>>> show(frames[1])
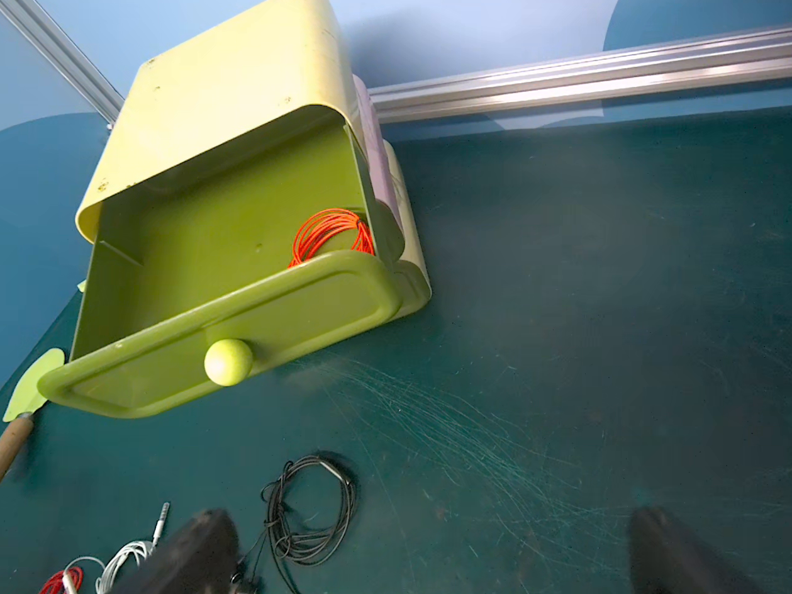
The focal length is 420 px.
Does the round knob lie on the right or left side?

left

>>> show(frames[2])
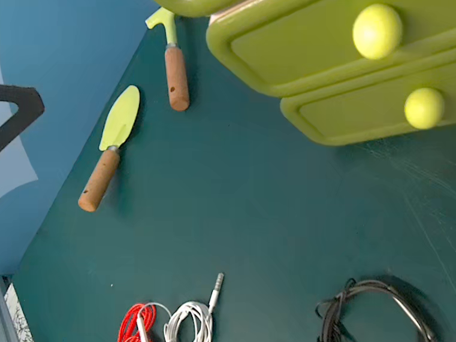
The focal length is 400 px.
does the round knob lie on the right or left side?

right

